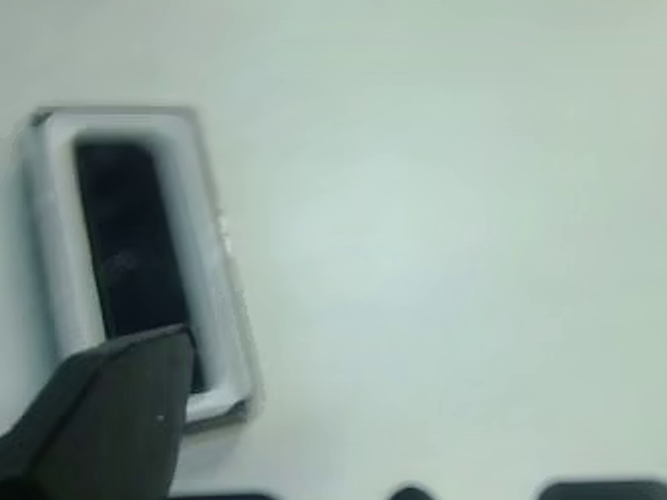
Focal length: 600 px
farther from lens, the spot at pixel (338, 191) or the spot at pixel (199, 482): The spot at pixel (338, 191)
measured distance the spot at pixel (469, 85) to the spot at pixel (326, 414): 7.0 inches
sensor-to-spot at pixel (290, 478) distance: 7.6 inches
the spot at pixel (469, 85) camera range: 11.7 inches
